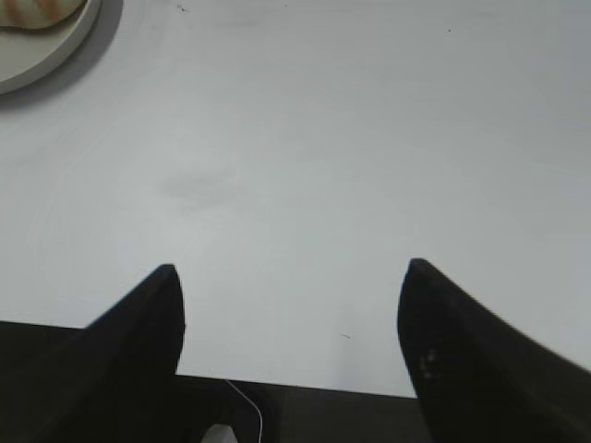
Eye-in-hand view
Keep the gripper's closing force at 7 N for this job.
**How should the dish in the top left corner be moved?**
Grip it by the rim and keep it level so the food on it doesn't slide off.

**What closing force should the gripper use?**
The gripper should use a closing force of 7 N.

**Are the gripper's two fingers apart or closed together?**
Apart

**Please tell me the depth of the plate at (37,57) as seen from the camera. Give it in cm. Round it. Spell it out.**
Thirty-seven centimetres

**Is the surface at (207,281) less than 50 centimetres from the camera?**
Yep

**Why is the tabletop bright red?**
The tabletop isn't red; it is white or pale grey.

**depth of the surface at (44,223)
Give it in cm. Round it. Spell it out.**
Thirty-four centimetres

